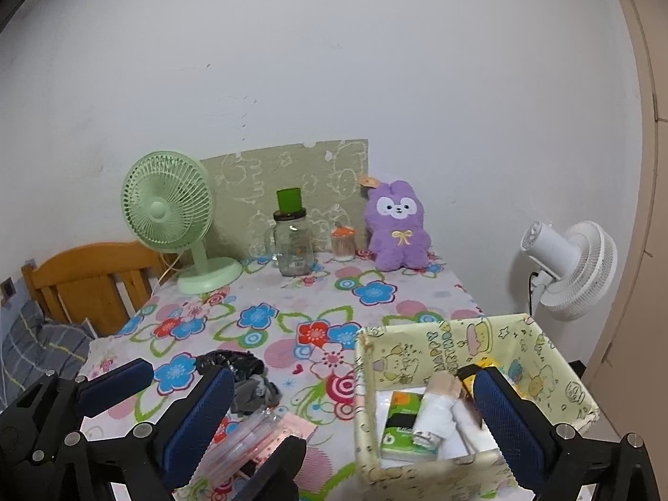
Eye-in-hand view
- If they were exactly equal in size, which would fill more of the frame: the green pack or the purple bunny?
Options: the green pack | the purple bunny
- the green pack
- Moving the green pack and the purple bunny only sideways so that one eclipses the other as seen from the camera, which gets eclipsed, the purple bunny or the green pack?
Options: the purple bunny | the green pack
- the purple bunny
